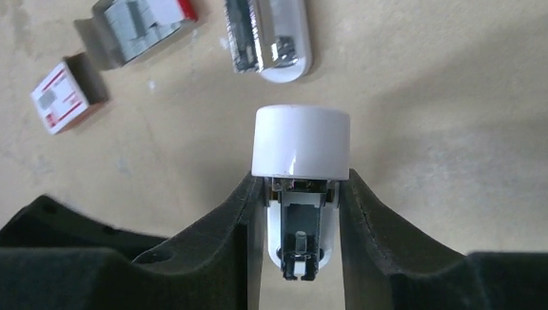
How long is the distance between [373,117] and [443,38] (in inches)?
1.85

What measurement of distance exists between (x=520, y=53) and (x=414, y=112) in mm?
47

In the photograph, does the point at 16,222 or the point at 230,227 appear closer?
the point at 230,227

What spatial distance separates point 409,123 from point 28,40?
31.0 centimetres

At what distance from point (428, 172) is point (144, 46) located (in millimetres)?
176

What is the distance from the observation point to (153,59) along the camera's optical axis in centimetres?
25.9

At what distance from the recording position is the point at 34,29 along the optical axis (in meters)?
0.325

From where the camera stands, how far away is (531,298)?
31 mm

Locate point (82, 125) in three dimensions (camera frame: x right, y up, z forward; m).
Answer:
(-0.150, 0.023, 0.336)

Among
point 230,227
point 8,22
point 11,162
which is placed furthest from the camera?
point 11,162

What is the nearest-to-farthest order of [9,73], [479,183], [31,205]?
[479,183] < [31,205] < [9,73]

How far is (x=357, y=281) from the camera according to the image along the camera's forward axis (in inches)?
3.42

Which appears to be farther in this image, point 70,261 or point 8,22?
point 8,22

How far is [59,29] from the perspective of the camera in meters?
0.306

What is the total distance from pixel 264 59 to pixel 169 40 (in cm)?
9.3

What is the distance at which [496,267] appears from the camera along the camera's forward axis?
0.033 meters

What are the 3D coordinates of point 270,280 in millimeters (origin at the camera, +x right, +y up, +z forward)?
(-2, -81, 273)

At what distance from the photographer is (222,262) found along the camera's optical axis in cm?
7.0

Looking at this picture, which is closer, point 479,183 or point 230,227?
point 230,227

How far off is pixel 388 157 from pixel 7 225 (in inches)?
7.46

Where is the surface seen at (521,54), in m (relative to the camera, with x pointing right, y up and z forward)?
(0.090, 0.037, 0.142)

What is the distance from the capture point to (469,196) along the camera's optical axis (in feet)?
0.569

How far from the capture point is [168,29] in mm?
231
